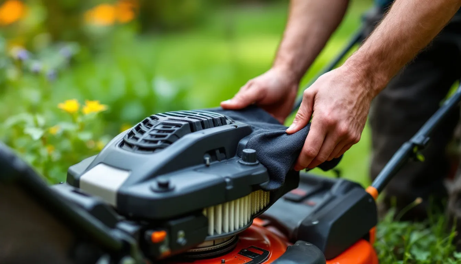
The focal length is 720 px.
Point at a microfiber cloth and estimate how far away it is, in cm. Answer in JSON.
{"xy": [272, 142], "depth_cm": 95.4}
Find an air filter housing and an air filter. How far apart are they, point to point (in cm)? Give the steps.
Air filter housing: at (178, 170), depth ≈ 86.7 cm
Air filter: at (235, 213), depth ≈ 91.1 cm
Gap in the image plane ≈ 8.9 cm
Depth gap = 91.1 − 86.7 = 4.4 cm
Distance = √(gap in the image plane² + depth gap²) = √(8.9² + 4.4²) = 9.9 cm
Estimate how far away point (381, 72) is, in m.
1.019
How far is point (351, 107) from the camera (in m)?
0.980
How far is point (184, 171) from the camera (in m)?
0.871
